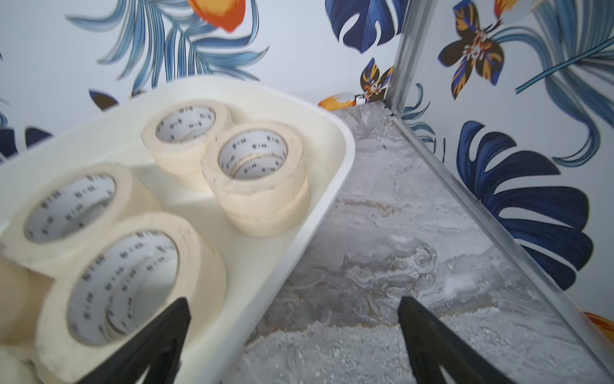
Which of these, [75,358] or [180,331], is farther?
[75,358]

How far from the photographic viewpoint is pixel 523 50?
0.815 feet

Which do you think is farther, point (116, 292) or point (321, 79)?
point (321, 79)

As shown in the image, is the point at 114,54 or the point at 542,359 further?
the point at 114,54

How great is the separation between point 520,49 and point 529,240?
210 millimetres

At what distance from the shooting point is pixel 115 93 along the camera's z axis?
369 mm

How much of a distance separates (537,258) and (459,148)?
165 millimetres

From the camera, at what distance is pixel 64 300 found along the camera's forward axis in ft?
0.495

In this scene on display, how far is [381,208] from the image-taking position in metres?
0.282

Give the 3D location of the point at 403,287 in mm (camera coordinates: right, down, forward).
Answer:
(110, 95, 221)

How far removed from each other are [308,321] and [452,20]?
437 millimetres

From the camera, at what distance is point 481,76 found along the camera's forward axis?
299 millimetres

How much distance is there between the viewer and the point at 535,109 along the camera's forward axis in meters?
0.248

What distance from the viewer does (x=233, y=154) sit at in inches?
10.13

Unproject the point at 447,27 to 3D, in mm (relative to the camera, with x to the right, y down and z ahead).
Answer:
(235, -233, 333)

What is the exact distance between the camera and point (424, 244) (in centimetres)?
24.9

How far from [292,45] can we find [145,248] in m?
0.377
